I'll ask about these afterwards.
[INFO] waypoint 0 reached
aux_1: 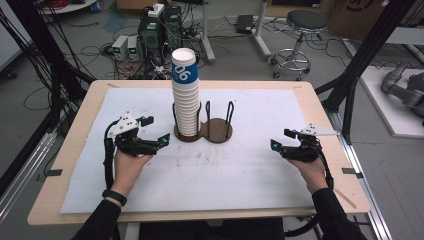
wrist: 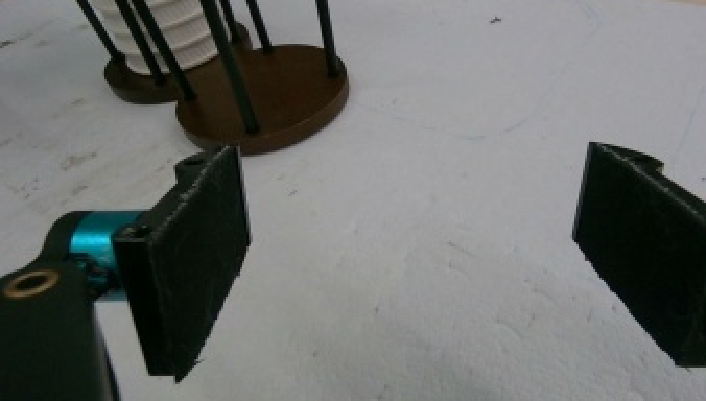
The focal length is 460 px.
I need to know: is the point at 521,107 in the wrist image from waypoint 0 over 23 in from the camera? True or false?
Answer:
False.
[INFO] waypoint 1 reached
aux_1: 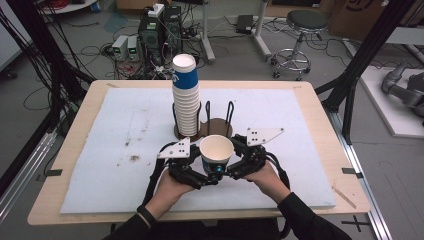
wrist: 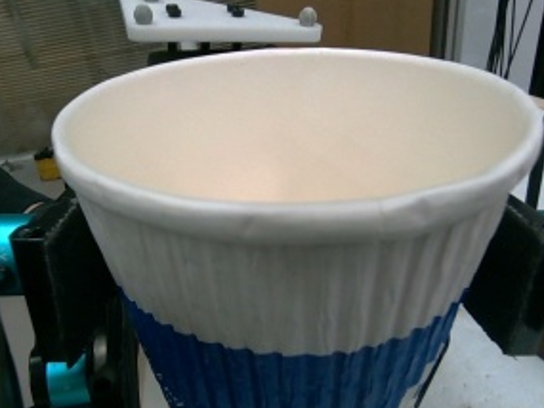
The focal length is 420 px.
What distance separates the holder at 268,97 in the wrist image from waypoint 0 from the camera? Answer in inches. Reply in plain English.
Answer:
Somewhere near 10.8 in.
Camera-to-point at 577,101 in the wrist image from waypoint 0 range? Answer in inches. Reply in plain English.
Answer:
Around 9.6 in.
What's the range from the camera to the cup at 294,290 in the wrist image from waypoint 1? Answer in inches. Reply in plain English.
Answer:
I'd estimate 2.1 in.
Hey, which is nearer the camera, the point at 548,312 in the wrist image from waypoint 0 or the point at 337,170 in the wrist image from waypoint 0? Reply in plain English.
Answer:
The point at 548,312 in the wrist image from waypoint 0, I think.
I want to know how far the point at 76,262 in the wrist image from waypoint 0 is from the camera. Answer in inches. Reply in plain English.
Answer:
Its depth is about 3.1 in.
